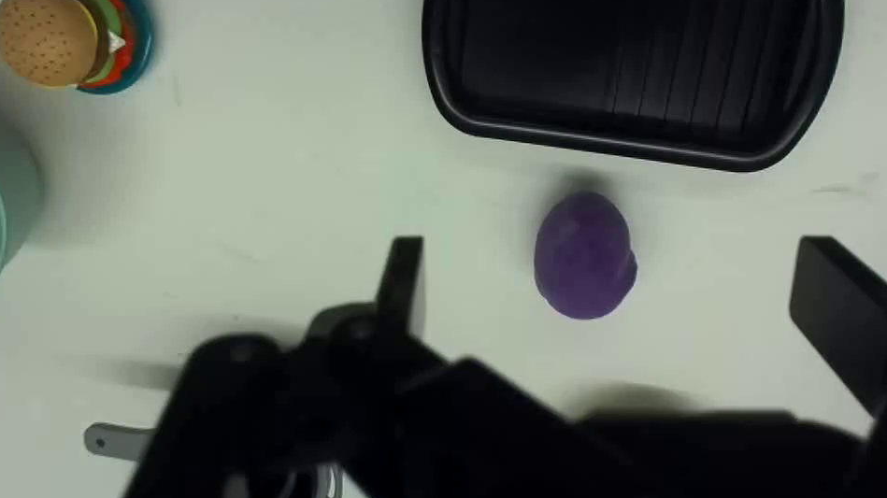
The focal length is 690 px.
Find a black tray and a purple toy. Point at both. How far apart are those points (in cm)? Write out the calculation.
Black tray: at (822, 24), depth ≈ 42.5 cm
Purple toy: at (585, 256), depth ≈ 44.6 cm
Gap across the image ≈ 20.5 cm
Depth gap = 44.6 - 42.5 = 2.1 cm
Distance = √(gap across the image² + depth gap²) = √(20.5² + 2.1²) = 20.6 cm
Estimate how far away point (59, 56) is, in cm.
45.5
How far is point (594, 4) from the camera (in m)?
0.451
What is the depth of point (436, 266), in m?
0.525
